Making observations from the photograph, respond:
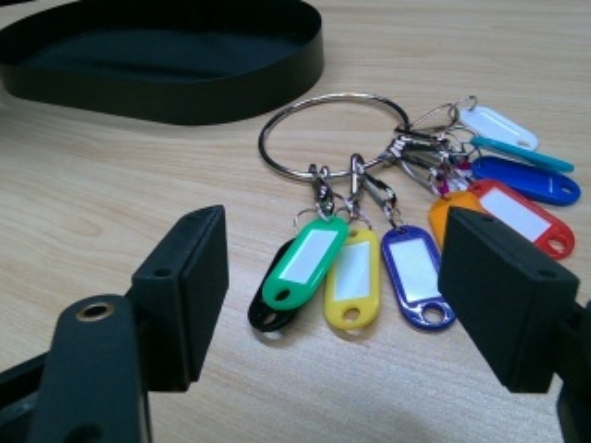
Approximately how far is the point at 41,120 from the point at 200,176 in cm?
15.3

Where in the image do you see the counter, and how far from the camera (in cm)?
(48, 202), 21.9 cm

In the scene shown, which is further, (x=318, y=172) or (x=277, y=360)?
(x=318, y=172)

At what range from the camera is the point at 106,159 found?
0.242 metres

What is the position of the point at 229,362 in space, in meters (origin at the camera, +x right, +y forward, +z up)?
(-0.023, 0.142, -0.050)

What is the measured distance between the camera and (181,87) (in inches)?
9.45

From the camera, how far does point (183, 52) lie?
346 millimetres

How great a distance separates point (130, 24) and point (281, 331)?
1.261 feet

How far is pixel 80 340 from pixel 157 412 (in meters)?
0.086

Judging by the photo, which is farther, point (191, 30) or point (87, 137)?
point (191, 30)

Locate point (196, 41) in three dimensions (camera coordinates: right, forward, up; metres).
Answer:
(-0.088, 0.360, 0.162)

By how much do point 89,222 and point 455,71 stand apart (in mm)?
250

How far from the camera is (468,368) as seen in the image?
13.1 centimetres

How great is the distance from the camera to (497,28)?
1.041ft

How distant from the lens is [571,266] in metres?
0.154

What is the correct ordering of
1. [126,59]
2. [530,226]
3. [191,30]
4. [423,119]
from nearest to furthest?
[530,226] → [423,119] → [126,59] → [191,30]

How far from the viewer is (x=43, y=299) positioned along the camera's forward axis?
17.1 centimetres

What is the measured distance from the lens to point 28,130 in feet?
0.917
